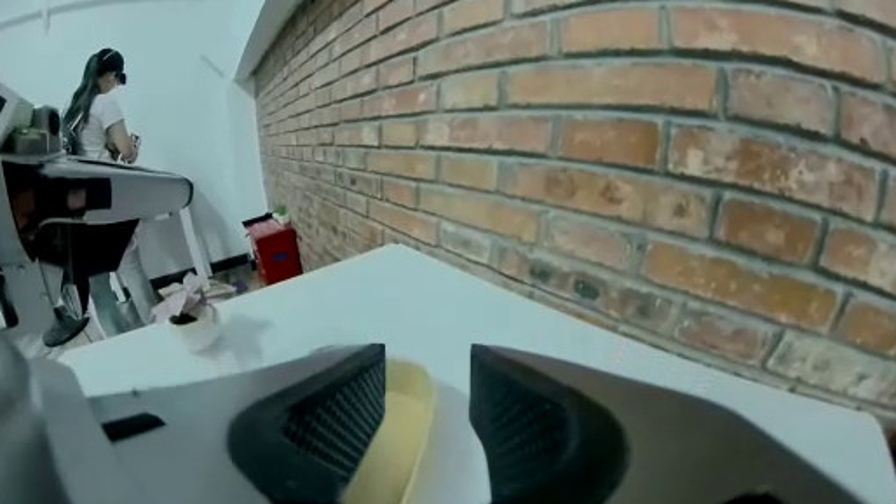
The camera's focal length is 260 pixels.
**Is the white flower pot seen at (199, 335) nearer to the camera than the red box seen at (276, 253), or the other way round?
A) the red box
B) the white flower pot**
B

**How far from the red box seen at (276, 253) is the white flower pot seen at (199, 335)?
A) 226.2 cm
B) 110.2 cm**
B

